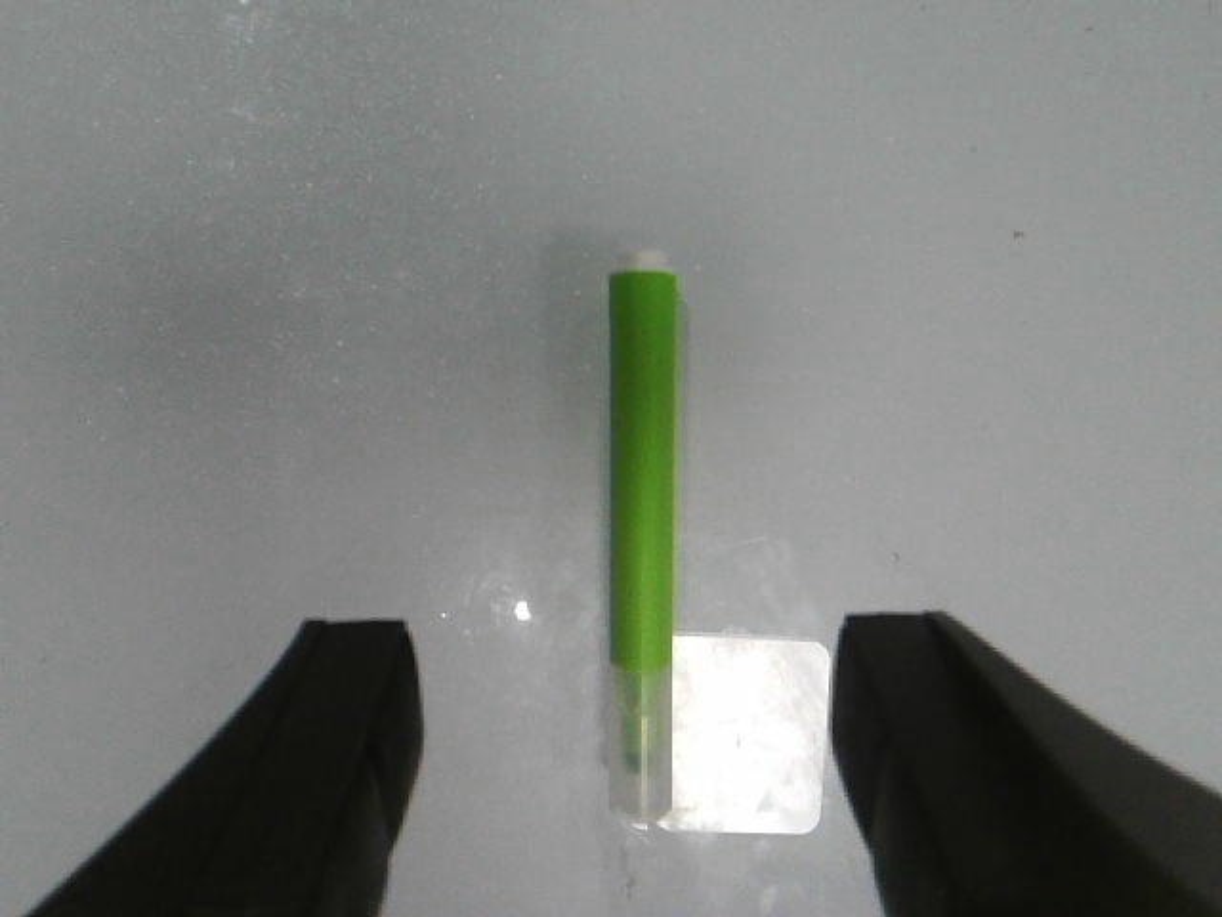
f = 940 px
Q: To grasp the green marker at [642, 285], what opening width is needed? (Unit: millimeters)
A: Measured across, the green marker at [642, 285] comes to 14 millimeters.
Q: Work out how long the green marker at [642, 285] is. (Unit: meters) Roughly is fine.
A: The longest side of the green marker at [642, 285] is approximately 0.14 meters.
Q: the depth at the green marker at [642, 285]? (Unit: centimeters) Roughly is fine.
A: Looking through the camera, the green marker at [642, 285] is about 21 centimeters away.
